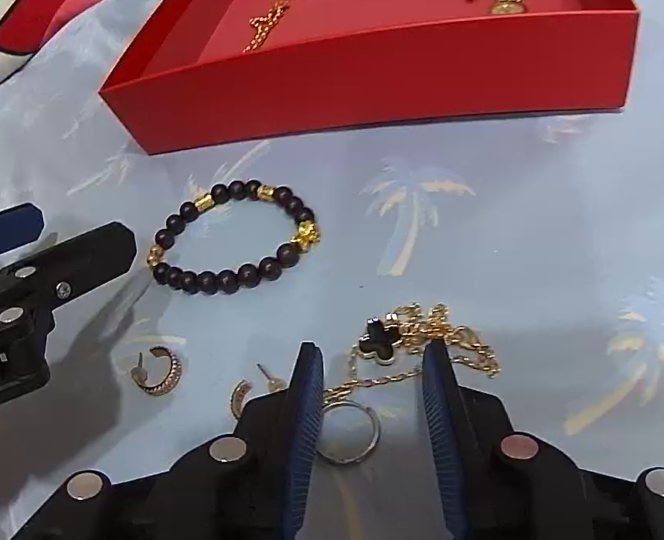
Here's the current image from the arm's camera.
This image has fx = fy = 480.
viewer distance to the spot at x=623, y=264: 14 cm
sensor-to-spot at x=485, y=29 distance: 15 cm
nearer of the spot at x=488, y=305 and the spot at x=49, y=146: The spot at x=488, y=305
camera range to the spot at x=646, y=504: 6 cm
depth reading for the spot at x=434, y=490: 12 cm
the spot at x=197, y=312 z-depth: 17 cm
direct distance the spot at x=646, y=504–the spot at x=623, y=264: 10 cm
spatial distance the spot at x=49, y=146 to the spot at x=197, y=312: 22 cm
